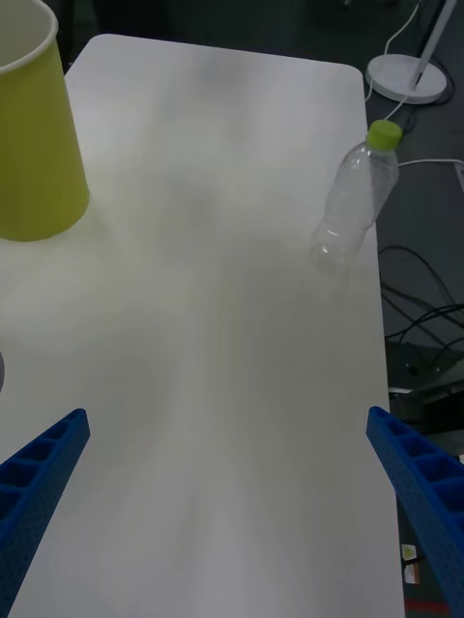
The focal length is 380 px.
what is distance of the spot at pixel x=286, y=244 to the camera Roughly 21.1 in.
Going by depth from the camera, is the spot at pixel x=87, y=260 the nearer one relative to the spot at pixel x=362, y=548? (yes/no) No.
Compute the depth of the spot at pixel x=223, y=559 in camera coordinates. Roughly 13.7 in.
